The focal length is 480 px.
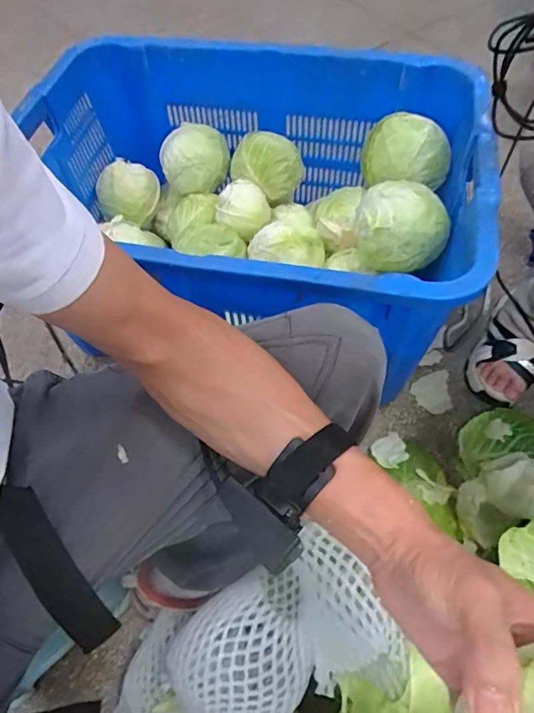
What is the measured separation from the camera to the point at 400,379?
74.3 cm

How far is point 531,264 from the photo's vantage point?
3.243 ft

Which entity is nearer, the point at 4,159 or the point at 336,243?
the point at 4,159

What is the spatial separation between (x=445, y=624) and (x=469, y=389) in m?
0.638

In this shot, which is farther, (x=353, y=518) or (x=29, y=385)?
(x=29, y=385)

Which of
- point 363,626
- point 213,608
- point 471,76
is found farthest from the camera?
point 471,76

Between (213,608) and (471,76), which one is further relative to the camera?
(471,76)

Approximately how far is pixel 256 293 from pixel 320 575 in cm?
30.5

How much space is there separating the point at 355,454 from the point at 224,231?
517mm

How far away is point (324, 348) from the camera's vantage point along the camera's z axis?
37.7cm

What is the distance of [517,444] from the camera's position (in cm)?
77.2

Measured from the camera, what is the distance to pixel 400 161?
742 millimetres

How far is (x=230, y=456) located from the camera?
35.4cm

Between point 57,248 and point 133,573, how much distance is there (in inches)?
18.81

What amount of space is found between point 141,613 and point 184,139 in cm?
76.1

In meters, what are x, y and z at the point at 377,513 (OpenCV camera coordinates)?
(0.068, 0.097, 0.296)

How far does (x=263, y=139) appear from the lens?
82.3 centimetres

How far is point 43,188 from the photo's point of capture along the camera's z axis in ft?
0.854

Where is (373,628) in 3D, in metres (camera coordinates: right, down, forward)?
(0.098, 0.250, 0.443)

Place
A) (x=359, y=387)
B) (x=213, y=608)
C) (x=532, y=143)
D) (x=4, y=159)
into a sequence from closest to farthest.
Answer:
(x=4, y=159) → (x=359, y=387) → (x=213, y=608) → (x=532, y=143)

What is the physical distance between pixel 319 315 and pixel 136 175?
62.5 centimetres

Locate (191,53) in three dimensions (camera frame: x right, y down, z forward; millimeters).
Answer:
(-127, -512, 813)

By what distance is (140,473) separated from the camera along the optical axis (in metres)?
0.388
